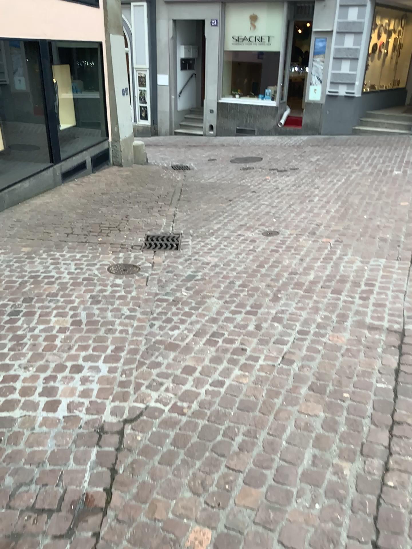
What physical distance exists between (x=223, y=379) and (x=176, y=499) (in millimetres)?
809

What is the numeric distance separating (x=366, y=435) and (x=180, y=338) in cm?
128

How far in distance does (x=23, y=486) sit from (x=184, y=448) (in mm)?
679

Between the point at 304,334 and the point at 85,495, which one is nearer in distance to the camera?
the point at 85,495

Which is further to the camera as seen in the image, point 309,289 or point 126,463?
point 309,289

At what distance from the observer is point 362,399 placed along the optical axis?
2.29 metres

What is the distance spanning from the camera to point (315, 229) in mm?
4926

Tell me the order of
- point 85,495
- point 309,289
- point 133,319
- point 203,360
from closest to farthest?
point 85,495 → point 203,360 → point 133,319 → point 309,289

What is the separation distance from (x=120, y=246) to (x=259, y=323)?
202 cm

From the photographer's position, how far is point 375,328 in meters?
2.93

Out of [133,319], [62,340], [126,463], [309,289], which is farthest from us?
[309,289]

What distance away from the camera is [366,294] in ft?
11.1

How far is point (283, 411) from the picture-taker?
88.0 inches

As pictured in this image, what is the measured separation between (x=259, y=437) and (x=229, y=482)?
291 millimetres

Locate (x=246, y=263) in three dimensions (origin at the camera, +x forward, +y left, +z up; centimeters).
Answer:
(412, -37, 4)

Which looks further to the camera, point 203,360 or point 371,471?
point 203,360

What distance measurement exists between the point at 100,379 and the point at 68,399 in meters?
0.22

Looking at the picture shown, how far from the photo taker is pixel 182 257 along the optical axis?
4328 millimetres

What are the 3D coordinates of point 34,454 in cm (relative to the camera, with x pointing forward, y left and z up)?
(202, 75, -82)

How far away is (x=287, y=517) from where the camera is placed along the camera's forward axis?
1689mm

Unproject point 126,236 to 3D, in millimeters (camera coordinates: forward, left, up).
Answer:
(4879, 838, 348)

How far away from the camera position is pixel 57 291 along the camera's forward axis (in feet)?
11.6

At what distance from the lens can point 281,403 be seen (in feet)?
7.52
